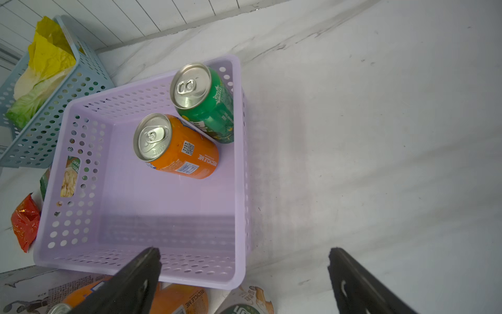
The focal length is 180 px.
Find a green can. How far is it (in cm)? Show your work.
Pixel: (201, 97)
Edge pixels: (193, 124), (222, 81)
Span in pixels = √((222 - 193)² + (124 - 81)²) = 52 px
Real span ≈ 5.9 cm
Distance from the camera = focal length · real span / span in pixels = 180 · 5.9 / 52 = 20.4 cm
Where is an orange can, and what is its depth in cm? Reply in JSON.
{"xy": [176, 151], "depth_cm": 20.1}
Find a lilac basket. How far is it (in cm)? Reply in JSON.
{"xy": [133, 207], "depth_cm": 33.0}
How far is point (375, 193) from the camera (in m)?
0.22
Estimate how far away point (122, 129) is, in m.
0.38
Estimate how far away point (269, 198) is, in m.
0.26
